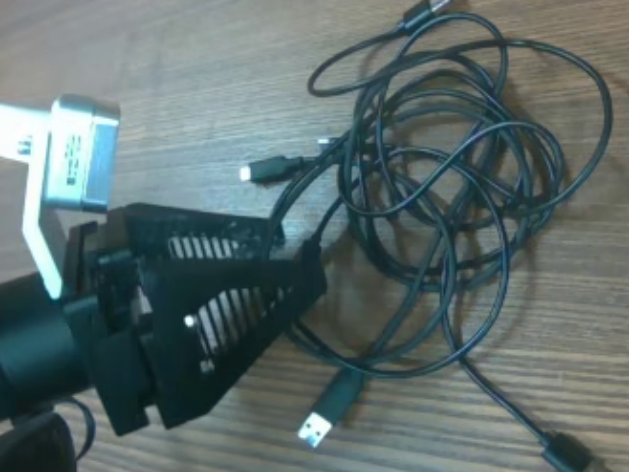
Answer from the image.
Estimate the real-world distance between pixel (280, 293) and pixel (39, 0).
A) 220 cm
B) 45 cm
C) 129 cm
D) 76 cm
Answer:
B) 45 cm
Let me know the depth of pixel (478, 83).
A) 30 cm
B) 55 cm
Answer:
A) 30 cm
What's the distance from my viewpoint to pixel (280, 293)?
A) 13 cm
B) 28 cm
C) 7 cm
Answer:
B) 28 cm
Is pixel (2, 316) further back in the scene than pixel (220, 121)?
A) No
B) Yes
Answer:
A) No
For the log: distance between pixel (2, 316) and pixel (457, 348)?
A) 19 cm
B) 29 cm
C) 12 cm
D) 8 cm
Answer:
A) 19 cm
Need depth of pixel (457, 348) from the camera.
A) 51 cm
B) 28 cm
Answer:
B) 28 cm
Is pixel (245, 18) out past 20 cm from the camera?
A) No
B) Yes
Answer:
B) Yes
